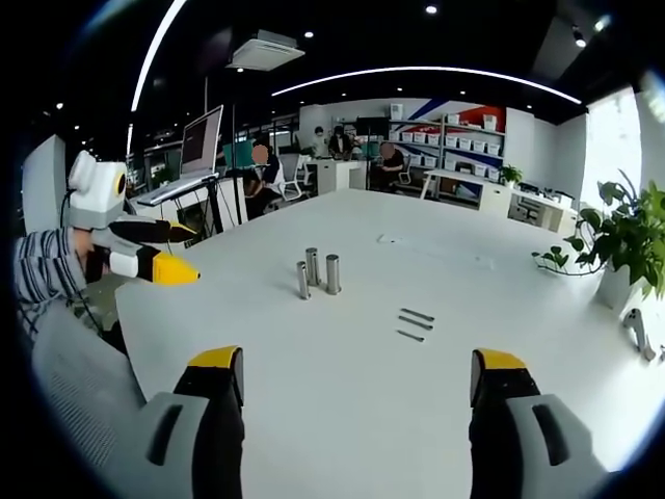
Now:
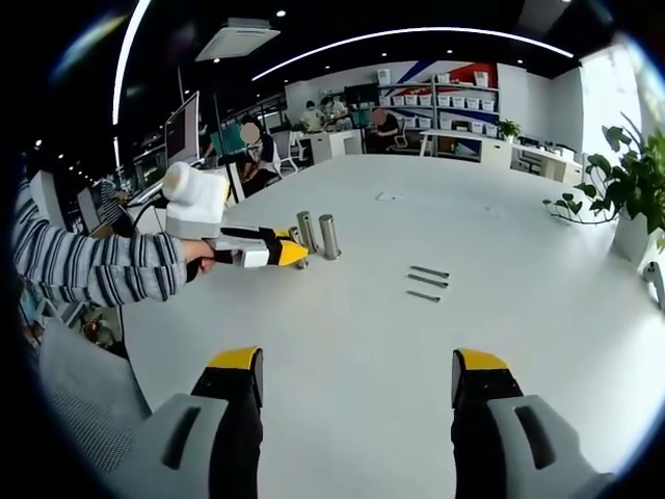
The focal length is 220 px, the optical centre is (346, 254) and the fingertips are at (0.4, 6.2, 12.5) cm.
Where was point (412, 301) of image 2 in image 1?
[399, 339]
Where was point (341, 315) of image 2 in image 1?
[337, 344]
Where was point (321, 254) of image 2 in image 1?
[323, 288]
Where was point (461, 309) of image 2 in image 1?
[444, 349]
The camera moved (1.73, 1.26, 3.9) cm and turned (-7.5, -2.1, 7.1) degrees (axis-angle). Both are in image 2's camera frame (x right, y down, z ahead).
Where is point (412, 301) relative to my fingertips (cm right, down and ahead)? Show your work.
Match in image 1: (399, 339)
Lens distortion: small
Corrected for the turn = (399, 339) rotated by (7.5, 2.1, -7.1) degrees = (413, 301)
Shift in x = 413 - 412 = 1 px, too small to triangulate
Depth by eye ≈ 23.7 cm
Right of the camera ≈ 7.4 cm
Down from the camera ≈ 5.3 cm
From the fingertips = (right, down, depth) - fingertips = (7.4, 5.3, 23.7) - (0.4, 6.2, 12.5) = (7.0, -0.9, 11.2) cm
Between the fingers? no
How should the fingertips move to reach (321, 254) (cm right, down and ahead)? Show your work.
Match in image 1: (323, 288)
Lens distortion: small
Corrected for the turn = (323, 288) rotated by (7.5, 2.1, -7.1) degrees = (334, 261)
Shift in x = 334 - 321 = 13 px
Pixels from centre = 334 - 346 = -12 px
Depth = (focal length × move right - pixels from centre × move ahead) / shift = (220 × 1.73 - (-12) × 3.9) / 13 = (380.6 - (-46.8)) / 13 = 427.4 / 13 = 32.9 cm
Right of the camera = (x - centre x) × depth / focal length = (321 - 346) × 32.9 / 220 = -3.7 cm
Down from the camera = (y - centre y) × depth / focal length = (254 - 254) × 32.9 / 220 = 0.0 cm
From the fingertips = (right, down, depth) - fingertips = (-3.7, 0.0, 32.9) - (0.4, 6.2, 12.5) = (-4.1, -6.2, 20.4) cm
Between the fingers? no
